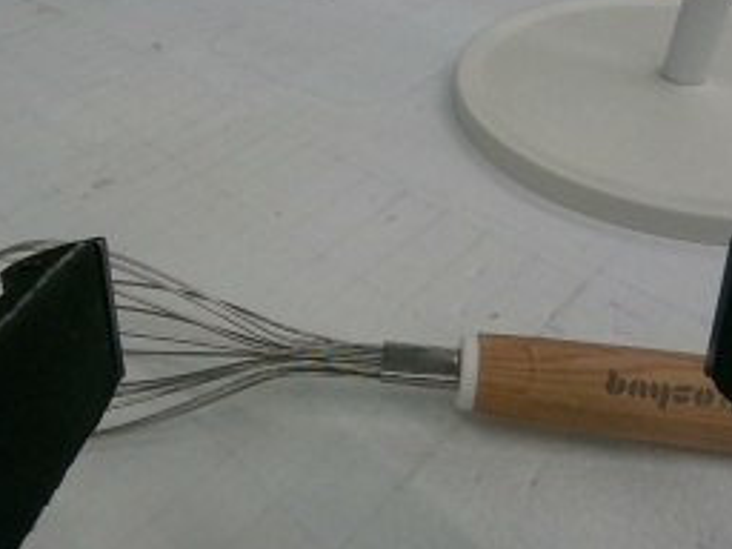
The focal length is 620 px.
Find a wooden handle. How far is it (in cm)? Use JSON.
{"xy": [624, 393], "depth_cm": 15.1}
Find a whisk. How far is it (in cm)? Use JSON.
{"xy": [204, 350], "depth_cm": 19.5}
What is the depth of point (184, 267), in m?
0.225
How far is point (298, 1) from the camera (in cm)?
42.2
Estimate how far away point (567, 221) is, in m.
0.229
